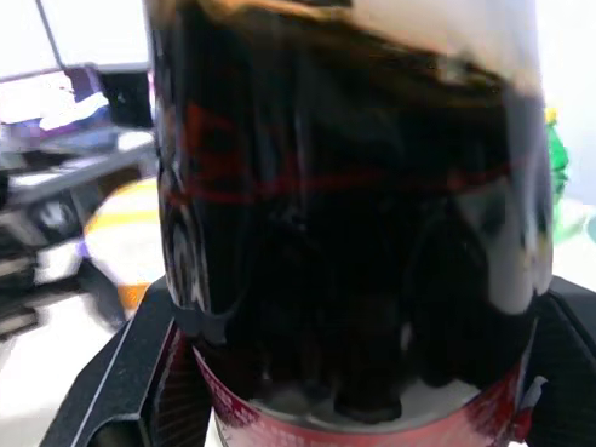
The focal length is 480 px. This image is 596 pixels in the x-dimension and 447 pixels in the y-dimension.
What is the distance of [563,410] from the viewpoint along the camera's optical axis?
6.5 centimetres

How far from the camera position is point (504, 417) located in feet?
0.209

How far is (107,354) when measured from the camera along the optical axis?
6.4 centimetres

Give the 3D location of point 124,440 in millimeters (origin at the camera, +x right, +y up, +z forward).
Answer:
(-21, -26, 56)

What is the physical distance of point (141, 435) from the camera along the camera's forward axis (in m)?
0.056

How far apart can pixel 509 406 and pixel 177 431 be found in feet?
0.148

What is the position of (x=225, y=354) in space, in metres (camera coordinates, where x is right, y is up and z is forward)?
(-0.009, -0.017, 0.060)

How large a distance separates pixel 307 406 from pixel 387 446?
11 mm

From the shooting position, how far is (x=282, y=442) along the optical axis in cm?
6.0

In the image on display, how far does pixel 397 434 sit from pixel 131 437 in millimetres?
32

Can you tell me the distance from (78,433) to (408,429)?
40 millimetres

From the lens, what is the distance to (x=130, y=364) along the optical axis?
6.2 centimetres

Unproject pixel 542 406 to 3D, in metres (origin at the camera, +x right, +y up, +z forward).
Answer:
(0.036, -0.027, 0.069)

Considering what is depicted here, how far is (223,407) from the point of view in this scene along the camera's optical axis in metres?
0.065

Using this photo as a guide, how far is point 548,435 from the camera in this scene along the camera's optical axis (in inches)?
2.66

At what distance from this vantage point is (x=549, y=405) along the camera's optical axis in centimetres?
6.8
